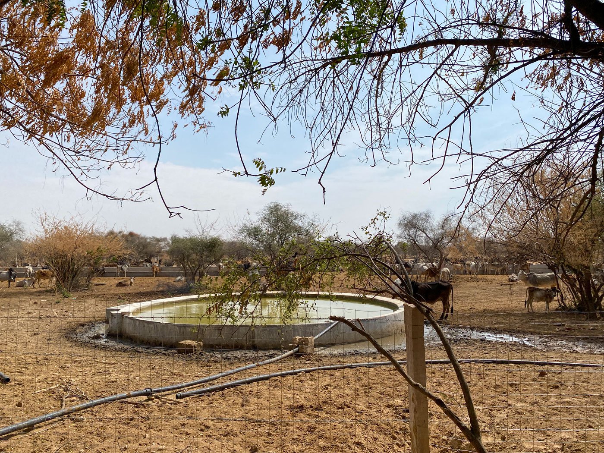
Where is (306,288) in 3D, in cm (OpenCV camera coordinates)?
(3, 40, 305)

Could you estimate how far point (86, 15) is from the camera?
4.23m

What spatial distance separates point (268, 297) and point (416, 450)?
12.0 metres

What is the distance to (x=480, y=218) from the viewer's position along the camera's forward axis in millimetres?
3266

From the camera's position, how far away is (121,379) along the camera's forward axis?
6750mm

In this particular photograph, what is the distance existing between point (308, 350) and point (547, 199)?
6.19 meters

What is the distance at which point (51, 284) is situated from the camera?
23.2m

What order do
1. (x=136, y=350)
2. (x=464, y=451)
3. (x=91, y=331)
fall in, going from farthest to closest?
(x=91, y=331)
(x=136, y=350)
(x=464, y=451)

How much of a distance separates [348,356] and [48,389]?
4.92 meters

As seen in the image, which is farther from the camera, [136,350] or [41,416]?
[136,350]

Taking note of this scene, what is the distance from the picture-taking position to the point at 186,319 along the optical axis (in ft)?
36.7

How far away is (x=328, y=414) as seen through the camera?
5.21m

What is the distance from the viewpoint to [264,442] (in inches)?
177

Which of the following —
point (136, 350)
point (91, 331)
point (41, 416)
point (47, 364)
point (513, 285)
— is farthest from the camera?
point (513, 285)

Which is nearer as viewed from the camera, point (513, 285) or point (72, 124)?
point (72, 124)

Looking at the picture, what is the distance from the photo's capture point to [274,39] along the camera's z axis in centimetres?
327

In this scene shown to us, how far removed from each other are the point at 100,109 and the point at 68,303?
562 inches

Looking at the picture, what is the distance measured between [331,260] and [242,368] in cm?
390

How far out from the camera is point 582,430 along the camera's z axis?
4574 millimetres

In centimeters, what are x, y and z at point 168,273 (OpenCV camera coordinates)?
(-878, 312, 3139)

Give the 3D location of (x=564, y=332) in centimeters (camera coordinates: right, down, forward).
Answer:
(582, 236, 1055)

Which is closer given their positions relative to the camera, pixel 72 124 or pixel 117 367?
pixel 72 124

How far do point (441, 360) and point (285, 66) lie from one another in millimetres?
5920
